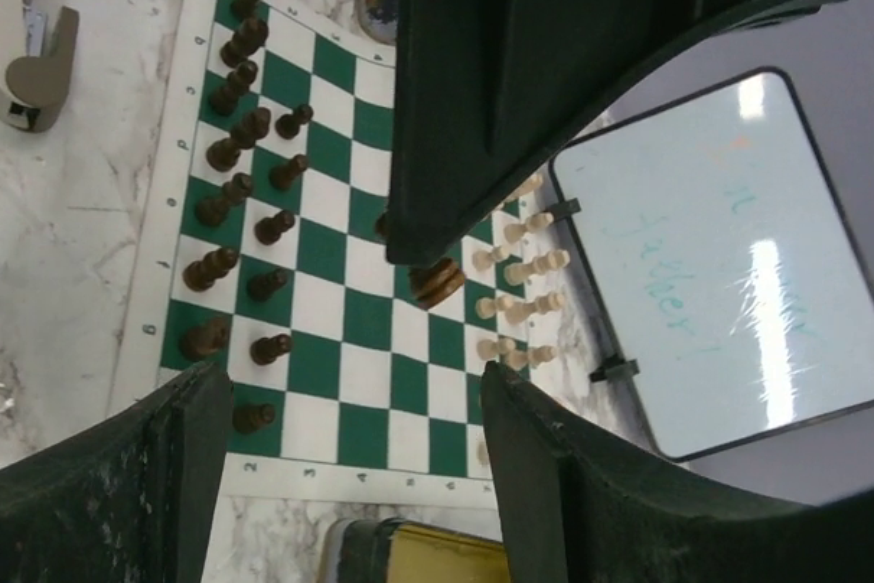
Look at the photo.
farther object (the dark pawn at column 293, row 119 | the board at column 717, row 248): the board
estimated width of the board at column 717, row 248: 20.2 centimetres
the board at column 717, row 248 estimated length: 29.3 centimetres
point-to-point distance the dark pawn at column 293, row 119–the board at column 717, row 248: 38.0 centimetres
